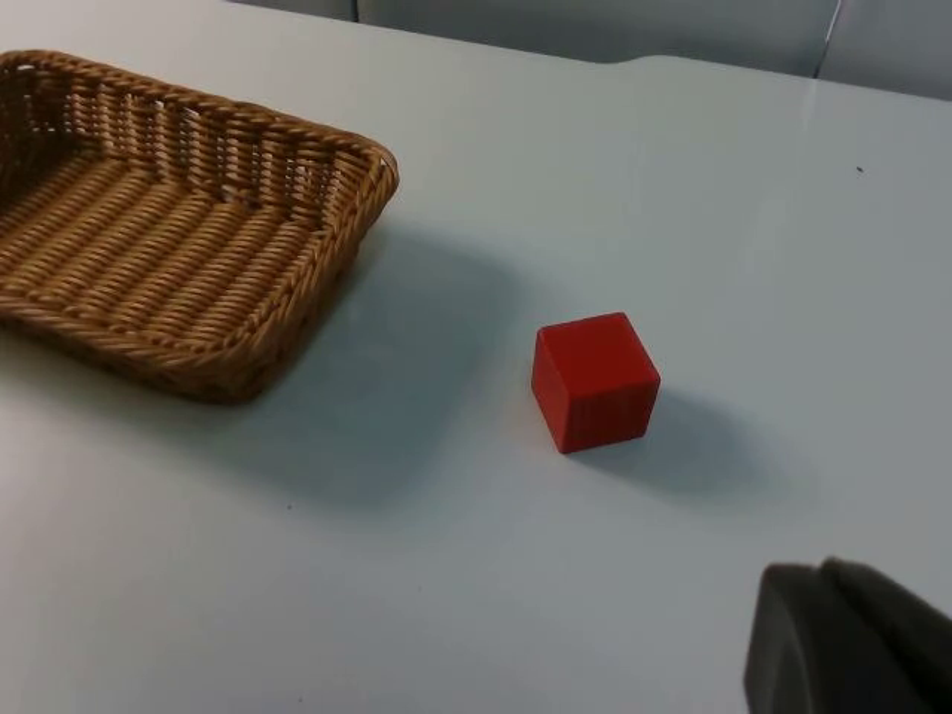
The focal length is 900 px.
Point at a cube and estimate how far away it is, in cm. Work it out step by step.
Location: (597, 380)
Edges: (582, 318), (609, 443)
Apparent size = √((609 − 582)² + (443 − 318)²) = 128 px
True size ≈ 6.8 cm
Depth = focal length × true size / apparent size = 900 × 6.8 / 128 = 47.8 cm
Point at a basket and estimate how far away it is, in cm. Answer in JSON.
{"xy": [223, 348], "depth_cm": 44.9}
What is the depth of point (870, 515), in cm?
46.4
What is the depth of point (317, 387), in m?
0.510
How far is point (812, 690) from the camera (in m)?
0.092
